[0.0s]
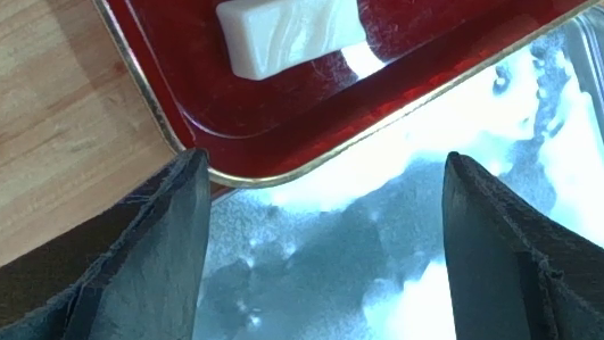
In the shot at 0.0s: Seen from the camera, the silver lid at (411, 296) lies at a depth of 9.9 inches.
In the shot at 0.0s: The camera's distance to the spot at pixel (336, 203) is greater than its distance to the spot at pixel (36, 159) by 1.5 inches.
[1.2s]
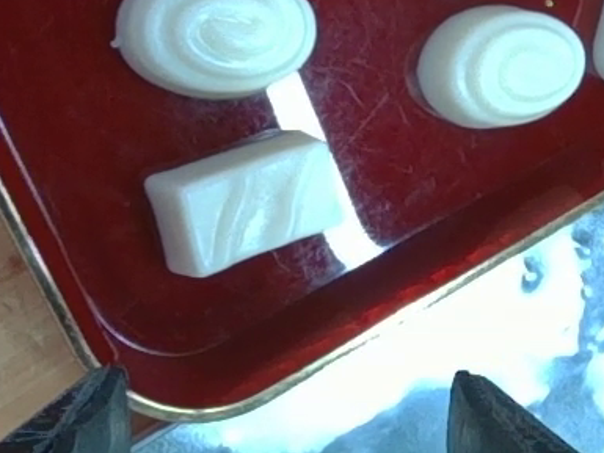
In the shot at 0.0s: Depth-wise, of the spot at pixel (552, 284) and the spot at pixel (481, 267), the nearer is the spot at pixel (552, 284).
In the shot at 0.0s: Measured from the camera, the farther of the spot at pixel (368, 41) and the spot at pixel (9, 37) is the spot at pixel (368, 41).
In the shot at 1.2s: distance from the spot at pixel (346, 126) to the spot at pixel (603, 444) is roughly 4.5 inches
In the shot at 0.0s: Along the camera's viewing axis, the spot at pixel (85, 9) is 7.3 inches out.
